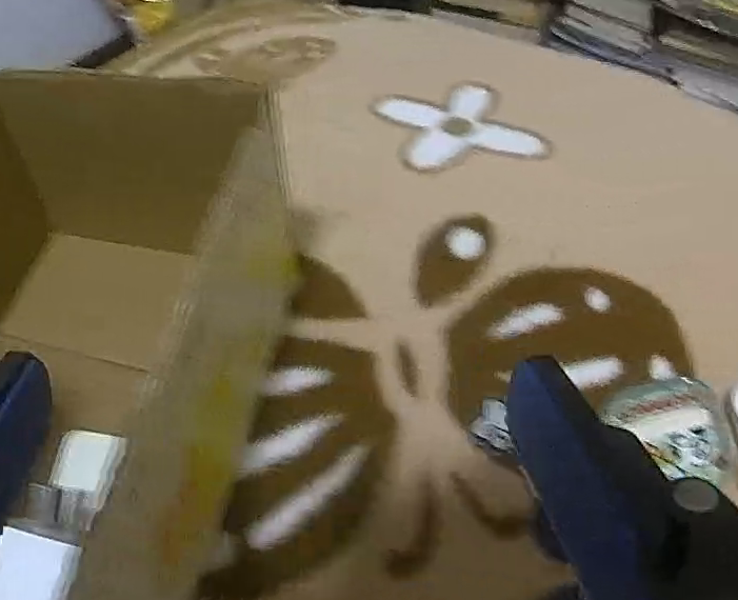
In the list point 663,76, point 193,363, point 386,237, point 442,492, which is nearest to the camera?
point 193,363

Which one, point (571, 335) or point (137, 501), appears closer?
point (137, 501)

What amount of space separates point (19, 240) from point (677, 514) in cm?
30.9

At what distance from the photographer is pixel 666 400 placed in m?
0.24

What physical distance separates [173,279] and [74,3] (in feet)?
3.54

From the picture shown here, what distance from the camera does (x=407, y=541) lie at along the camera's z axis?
9.19 inches

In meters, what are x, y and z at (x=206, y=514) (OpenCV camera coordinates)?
(-0.054, 0.077, 0.215)

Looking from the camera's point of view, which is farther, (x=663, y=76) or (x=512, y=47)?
(x=663, y=76)

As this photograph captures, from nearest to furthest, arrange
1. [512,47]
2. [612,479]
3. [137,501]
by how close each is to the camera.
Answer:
1. [612,479]
2. [137,501]
3. [512,47]

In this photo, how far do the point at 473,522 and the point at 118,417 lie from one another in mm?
150

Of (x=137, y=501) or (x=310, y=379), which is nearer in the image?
(x=137, y=501)

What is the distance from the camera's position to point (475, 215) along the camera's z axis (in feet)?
1.09

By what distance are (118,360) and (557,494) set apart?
0.760 ft

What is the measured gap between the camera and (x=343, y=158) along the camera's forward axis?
0.37 m

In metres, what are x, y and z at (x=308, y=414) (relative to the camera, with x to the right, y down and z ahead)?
(-0.024, 0.048, 0.267)

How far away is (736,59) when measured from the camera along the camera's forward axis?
907 millimetres

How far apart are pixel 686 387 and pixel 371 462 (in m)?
0.13

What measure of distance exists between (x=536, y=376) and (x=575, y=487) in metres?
0.02

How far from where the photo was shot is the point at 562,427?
0.311 feet

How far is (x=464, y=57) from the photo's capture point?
1.453 ft

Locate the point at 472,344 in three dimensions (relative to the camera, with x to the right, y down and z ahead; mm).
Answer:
(45, 20, 283)

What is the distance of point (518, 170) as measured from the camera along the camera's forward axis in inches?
13.94

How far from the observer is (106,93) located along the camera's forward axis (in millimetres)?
237
